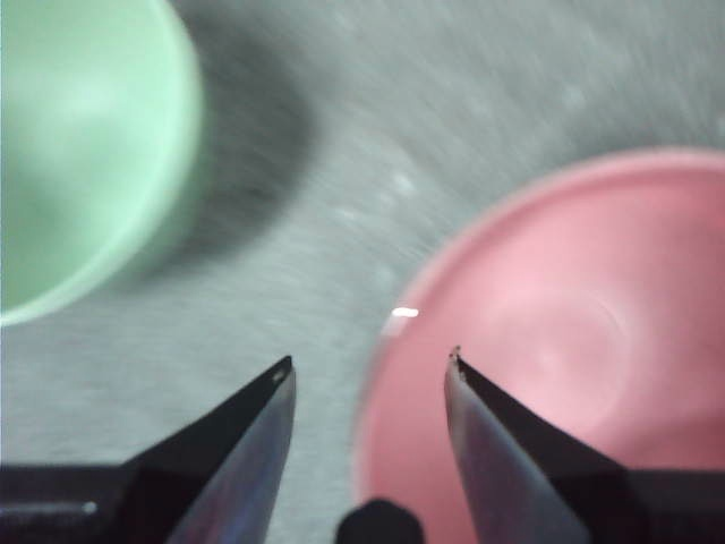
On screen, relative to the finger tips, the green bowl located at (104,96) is higher.
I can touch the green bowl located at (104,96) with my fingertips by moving 12.9 cm left, 6.1 cm up and 15.7 cm forward.
